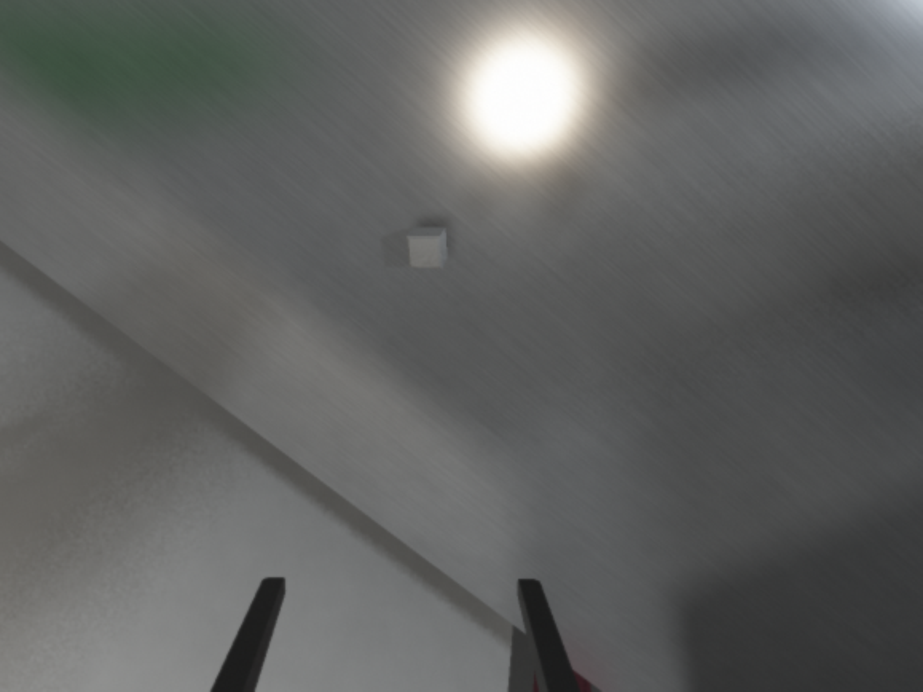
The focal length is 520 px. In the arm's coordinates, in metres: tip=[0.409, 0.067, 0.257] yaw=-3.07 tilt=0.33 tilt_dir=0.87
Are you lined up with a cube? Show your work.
Cube: pixel (428, 246)
Where the gripper would land: (480, 308)
Offset right in the picture ≈ -0.029 m
Offset up in the picture ≈ 0.045 m
Picture right, in the arm's axes = (cos(yaw), sin(yaw)) = (cos(-3.07), sin(-3.07)) = (-0.997, -0.072)
Picture up, in the arm's axes = (-sin(yaw), cos(yaw)) = (0.072, -0.997)
Move = offset right × picture right + offset up × picture up = -0.029 × (-0.997, -0.072) + 0.045 × (0.072, -0.997) = (0.032, -0.043) m
Target = tip + move = (0.409, 0.067) + (0.032, -0.043) = (0.441, 0.024) m
Length of the move = √(0.032² + (-0.043)²) = 0.054 m
Lined up (within 0.02 m)? 0.054 ≥ 0.02, so no
